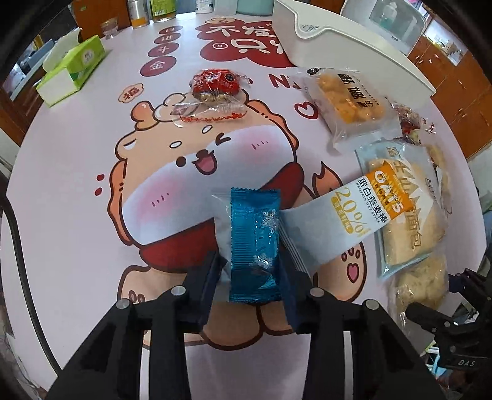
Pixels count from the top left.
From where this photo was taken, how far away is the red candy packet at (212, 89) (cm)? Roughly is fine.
15 cm
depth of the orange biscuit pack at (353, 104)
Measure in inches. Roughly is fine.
5 in
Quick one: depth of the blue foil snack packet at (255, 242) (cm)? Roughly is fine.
11 cm
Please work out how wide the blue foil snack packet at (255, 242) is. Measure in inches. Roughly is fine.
1 in
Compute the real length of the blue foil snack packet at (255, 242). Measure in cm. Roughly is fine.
7 cm
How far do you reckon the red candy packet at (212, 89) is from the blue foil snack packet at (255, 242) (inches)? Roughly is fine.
5 in
